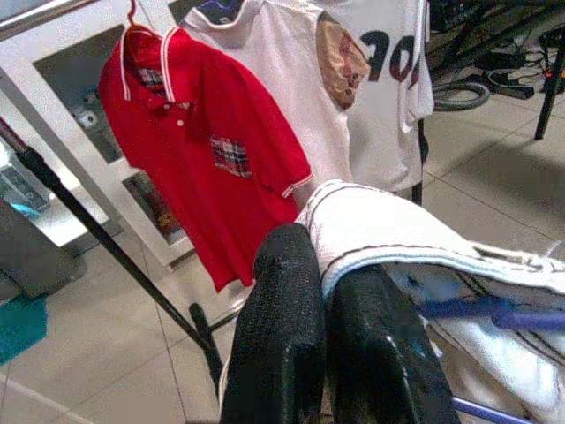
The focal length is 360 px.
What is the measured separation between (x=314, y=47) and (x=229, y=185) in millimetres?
289

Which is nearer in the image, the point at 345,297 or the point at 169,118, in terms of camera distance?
the point at 345,297

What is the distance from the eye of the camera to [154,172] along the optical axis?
70.4 cm

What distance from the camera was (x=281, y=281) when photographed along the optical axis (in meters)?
0.066

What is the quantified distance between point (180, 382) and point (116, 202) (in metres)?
0.523

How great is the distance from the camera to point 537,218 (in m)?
0.983

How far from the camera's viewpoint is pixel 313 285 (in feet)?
0.218

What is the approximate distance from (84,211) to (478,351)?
0.649 meters

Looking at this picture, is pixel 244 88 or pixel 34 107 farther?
pixel 34 107

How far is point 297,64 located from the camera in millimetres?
589

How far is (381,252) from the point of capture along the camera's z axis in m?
0.072

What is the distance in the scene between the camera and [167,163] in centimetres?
67.3

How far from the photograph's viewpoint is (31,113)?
864 mm

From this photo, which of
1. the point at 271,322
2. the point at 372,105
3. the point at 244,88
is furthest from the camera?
the point at 372,105

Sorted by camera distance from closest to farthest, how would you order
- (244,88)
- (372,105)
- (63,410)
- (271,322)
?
(271,322) → (244,88) → (372,105) → (63,410)

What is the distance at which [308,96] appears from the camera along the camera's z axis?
62.0 cm

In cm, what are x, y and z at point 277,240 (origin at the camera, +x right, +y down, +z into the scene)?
(-0.2, 0.6, 7.8)

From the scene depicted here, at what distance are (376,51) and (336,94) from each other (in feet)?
0.474

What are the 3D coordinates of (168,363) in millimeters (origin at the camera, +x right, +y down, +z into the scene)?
(-320, 409, 983)

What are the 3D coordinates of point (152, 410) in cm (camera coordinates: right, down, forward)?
(-33.7, 49.8, 91.0)

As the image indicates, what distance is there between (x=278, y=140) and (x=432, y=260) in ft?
1.662

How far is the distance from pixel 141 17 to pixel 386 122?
0.612 metres

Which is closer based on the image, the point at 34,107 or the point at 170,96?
the point at 170,96
